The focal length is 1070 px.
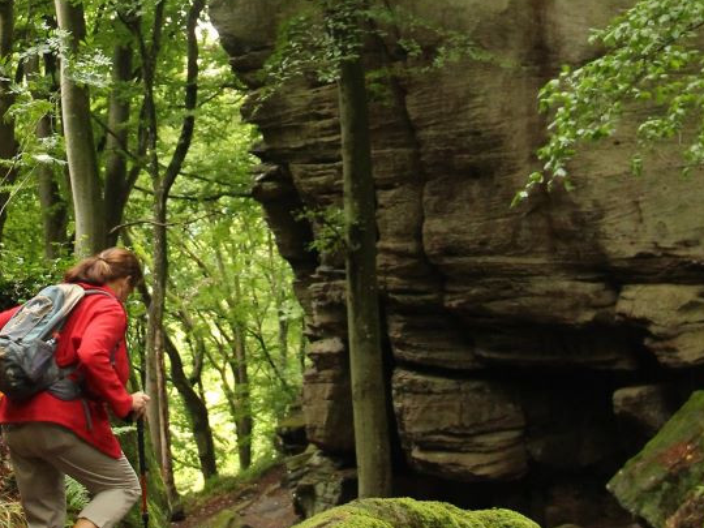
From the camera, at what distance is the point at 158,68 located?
20.0 m

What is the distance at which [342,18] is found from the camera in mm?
12467

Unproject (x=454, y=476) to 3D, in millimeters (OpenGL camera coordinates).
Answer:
(1400, -2934, -15149)

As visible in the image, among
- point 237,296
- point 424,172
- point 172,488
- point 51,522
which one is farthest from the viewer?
point 237,296

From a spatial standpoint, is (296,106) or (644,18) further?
(296,106)

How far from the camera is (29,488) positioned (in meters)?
6.10

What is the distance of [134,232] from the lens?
26669 millimetres

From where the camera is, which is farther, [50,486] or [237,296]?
[237,296]

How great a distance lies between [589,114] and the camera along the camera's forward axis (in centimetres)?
898

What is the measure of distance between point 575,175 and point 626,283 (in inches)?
59.5

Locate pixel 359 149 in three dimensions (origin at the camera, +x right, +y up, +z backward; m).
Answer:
(0.08, 1.36, -12.68)

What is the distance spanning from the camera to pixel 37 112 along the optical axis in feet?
35.3

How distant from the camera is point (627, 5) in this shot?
13.8 m

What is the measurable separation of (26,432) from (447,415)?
9909mm

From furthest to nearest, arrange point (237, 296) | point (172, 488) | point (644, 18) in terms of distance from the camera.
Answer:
point (237, 296), point (172, 488), point (644, 18)

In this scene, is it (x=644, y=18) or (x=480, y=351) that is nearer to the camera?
(x=644, y=18)

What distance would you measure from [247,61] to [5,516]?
8892mm

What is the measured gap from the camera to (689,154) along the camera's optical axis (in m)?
9.29

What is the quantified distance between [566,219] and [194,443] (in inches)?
822

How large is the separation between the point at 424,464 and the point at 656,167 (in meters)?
5.12

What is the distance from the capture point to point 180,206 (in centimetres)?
2346

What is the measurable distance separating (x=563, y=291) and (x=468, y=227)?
4.91 ft

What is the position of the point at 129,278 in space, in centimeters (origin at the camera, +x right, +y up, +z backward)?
(-126, -8, -604)
